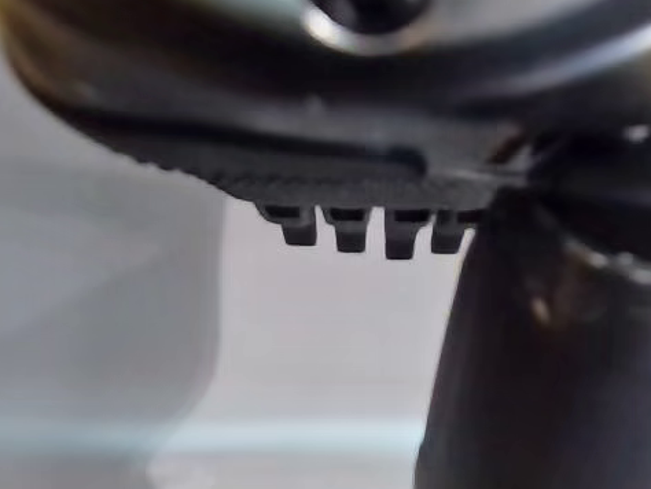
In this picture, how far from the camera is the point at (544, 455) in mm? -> 47 mm
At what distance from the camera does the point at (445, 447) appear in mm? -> 58 mm
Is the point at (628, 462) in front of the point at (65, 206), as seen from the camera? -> yes
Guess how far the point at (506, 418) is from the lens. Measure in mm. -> 51 mm
